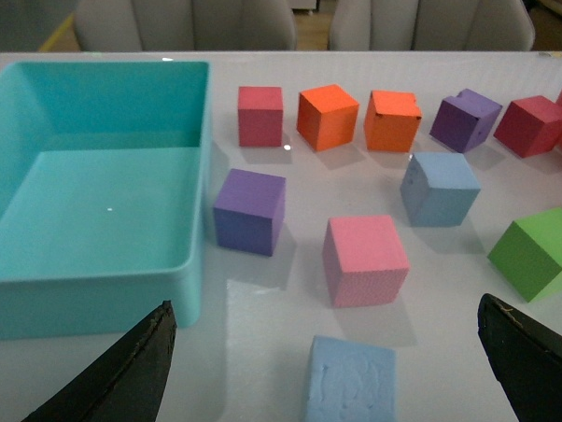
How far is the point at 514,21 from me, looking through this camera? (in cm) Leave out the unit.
83.6
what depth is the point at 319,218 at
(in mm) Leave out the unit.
432
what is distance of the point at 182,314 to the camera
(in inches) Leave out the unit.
11.9
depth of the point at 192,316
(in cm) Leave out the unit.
31.7
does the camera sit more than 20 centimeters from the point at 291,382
Yes
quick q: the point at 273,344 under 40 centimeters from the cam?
Yes
